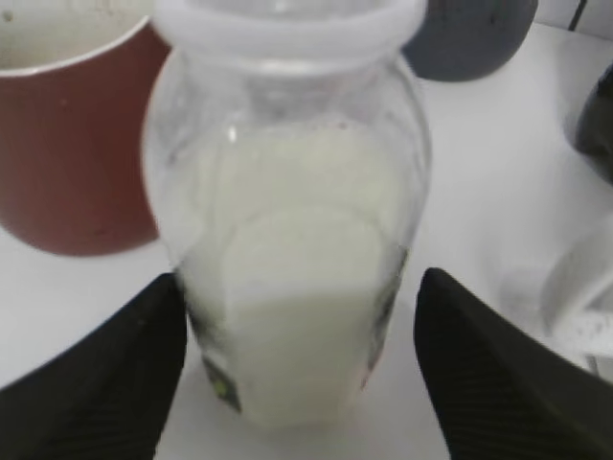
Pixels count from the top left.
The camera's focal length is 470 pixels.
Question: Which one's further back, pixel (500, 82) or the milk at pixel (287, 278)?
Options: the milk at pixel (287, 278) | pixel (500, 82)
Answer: pixel (500, 82)

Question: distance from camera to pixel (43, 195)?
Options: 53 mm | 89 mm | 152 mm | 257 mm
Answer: 152 mm

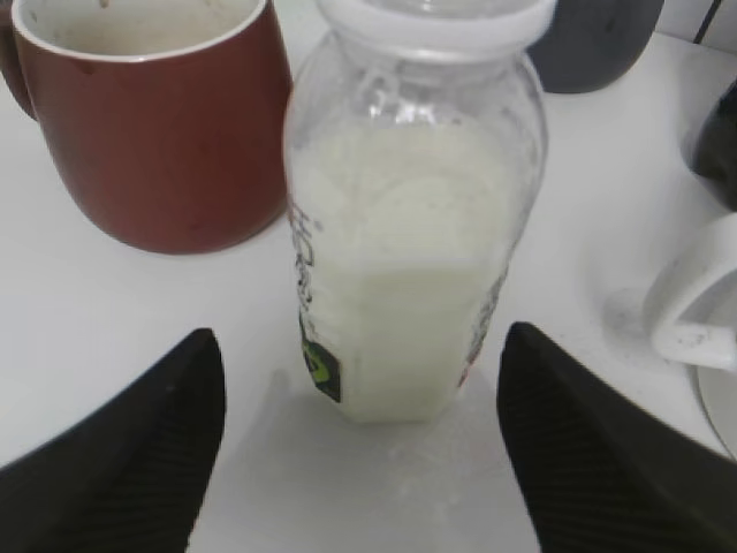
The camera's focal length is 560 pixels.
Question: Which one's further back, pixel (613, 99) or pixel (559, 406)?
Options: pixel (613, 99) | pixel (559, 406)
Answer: pixel (613, 99)

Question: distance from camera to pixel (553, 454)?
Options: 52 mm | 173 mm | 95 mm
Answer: 95 mm

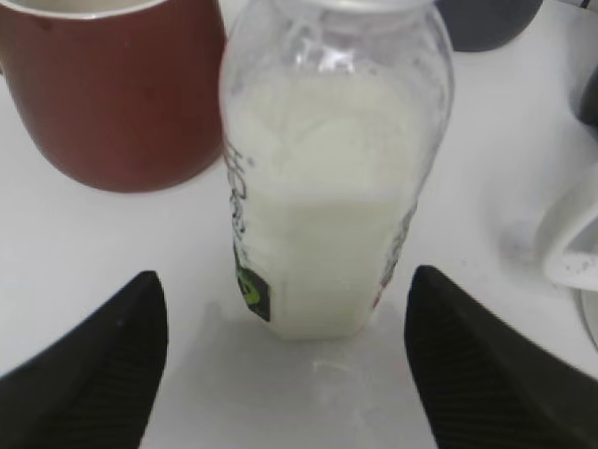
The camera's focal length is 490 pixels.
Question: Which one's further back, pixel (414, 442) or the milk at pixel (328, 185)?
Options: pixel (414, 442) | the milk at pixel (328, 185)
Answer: pixel (414, 442)

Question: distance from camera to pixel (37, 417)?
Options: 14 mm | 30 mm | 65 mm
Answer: 65 mm

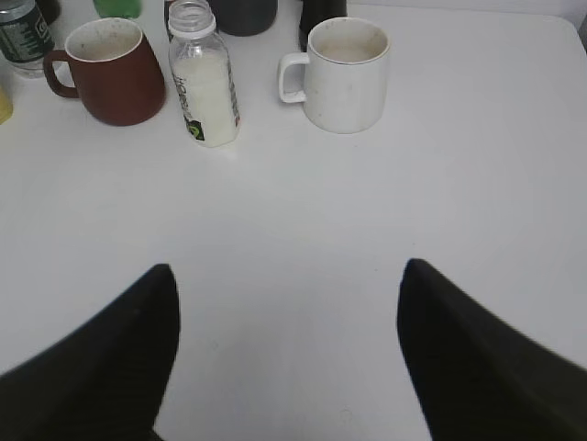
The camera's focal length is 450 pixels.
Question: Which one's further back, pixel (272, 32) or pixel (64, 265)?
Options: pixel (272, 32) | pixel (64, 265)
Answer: pixel (272, 32)

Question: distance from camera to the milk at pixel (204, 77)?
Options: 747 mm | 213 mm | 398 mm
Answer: 398 mm

